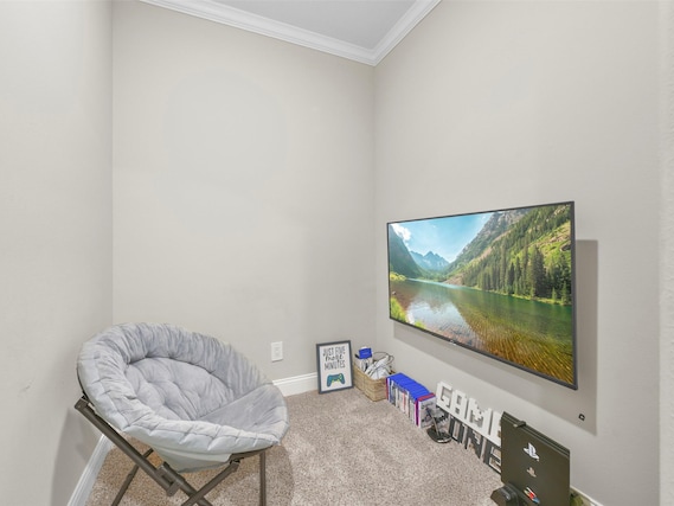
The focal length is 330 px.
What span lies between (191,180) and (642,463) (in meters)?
2.59

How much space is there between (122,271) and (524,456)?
7.60 ft

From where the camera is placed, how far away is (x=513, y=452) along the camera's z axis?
1445 millimetres

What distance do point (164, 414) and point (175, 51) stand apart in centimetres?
215

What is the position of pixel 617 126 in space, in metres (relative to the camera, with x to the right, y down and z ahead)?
(1.06, -0.48, 1.23)

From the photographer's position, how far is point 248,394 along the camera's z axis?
64.7 inches

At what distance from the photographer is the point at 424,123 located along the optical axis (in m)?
2.18

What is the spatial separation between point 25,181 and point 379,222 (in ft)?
6.97

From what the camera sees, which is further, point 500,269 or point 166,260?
point 166,260

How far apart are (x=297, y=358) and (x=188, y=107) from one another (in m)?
1.90

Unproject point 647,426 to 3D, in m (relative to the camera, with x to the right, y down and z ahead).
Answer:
(1.09, 0.61, 1.15)

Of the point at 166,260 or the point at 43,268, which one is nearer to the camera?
the point at 43,268

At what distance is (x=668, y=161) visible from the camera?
351 millimetres

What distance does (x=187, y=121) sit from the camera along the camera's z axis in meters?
2.16

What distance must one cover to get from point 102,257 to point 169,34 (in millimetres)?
1485

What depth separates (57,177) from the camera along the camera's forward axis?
1.23 m

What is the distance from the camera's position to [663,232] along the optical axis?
36cm

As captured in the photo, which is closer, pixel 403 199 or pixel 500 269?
pixel 500 269

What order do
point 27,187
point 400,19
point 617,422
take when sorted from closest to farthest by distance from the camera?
point 27,187 < point 617,422 < point 400,19

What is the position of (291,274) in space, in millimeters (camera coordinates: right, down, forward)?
(-336, 159, 2449)

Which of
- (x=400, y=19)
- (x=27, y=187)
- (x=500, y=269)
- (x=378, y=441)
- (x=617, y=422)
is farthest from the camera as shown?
(x=400, y=19)

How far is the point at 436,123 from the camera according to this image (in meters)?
2.08

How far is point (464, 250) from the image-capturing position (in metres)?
1.76
